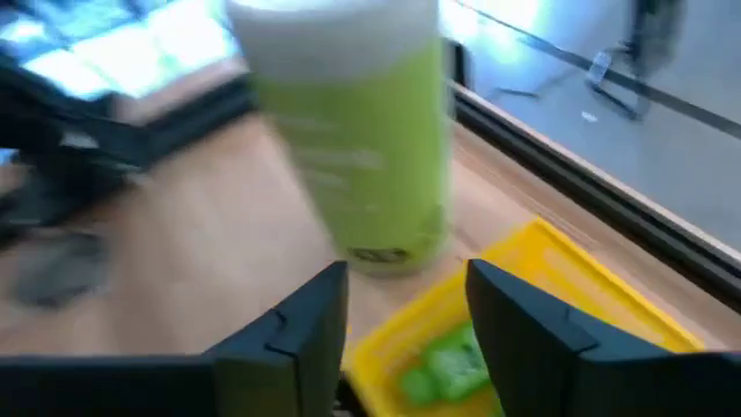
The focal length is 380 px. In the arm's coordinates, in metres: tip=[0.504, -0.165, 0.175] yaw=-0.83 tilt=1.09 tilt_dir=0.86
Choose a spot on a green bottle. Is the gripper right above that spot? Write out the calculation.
Green bottle: at (446, 370)
Going straight down, the gripper lands at: (446, 388)
Error right in the image ~ 0.002 m
Error up in the image ~ 0.009 m
Image right, in the arm's axes = (cos(yaw), sin(yaw)) = (cos(-0.83), sin(-0.83)) = (0.675, -0.738)
Image up, in the arm's axes = (-sin(yaw), cos(yaw)) = (0.738, 0.675)
Move = error right * image right + error up * image up = 0.002 * (0.675, -0.738) + 0.009 * (0.738, 0.675) = (0.008, 0.005) m
New position = tip + move = (0.504, -0.165) + (0.008, 0.005) = (0.512, -0.160) m
Distance to move = sqrt(0.008**2 + 0.005**2) = 0.009 m
Lined up (within 0.02 m)? 0.009 < 0.02, so yes
